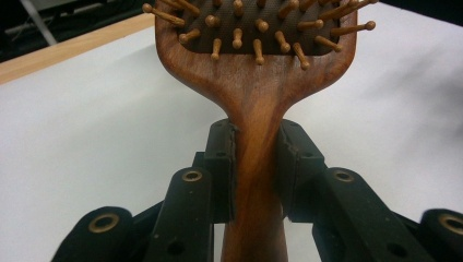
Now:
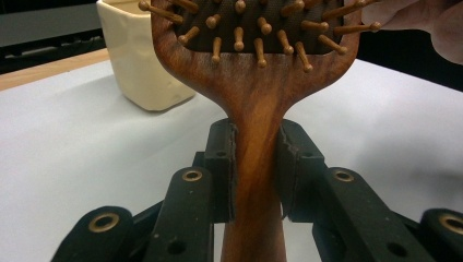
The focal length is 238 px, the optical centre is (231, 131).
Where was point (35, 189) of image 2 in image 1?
[110, 151]
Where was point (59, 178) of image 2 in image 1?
[128, 142]
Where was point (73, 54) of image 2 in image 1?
[118, 10]
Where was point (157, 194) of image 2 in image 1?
hidden
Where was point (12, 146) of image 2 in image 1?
[88, 111]
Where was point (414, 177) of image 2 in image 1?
out of view
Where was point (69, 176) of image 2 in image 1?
[136, 141]
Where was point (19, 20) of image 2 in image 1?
out of view
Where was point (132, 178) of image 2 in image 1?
[190, 146]
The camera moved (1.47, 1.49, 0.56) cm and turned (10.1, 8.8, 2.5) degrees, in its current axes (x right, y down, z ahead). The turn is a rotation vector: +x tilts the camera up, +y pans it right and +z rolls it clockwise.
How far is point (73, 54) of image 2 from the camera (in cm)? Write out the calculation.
Match in image 1: (118, 10)
Lens distortion: small
With the camera's turn undone = (118, 10) rotated by (-10.1, -8.8, -2.5) degrees = (75, 57)
Parallax in y = 57 - 54 = 3 px, too small to triangulate
Estimated depth ≈ 173.6 cm
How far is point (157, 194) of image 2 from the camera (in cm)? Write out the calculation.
Match in image 1: hidden, so can't triangulate
Estimated depth ≈ 20.2 cm
